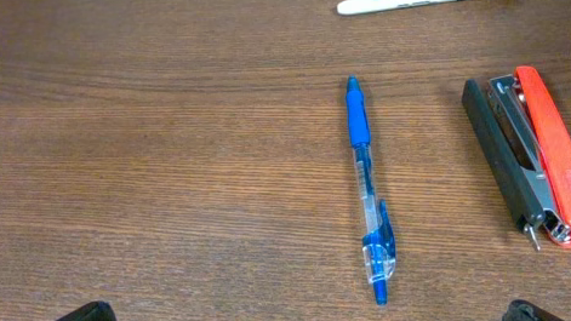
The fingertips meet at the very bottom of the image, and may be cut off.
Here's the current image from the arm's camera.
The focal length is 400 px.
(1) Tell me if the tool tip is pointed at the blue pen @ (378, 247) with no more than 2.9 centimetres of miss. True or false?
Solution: False
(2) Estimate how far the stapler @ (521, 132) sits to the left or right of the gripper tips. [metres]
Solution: Right 0.108 metres
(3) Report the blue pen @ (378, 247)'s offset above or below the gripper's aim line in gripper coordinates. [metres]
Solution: Down 0.042 metres
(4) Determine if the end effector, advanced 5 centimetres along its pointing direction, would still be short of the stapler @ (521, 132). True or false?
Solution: True
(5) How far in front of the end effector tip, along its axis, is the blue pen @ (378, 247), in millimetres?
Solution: About 88 millimetres
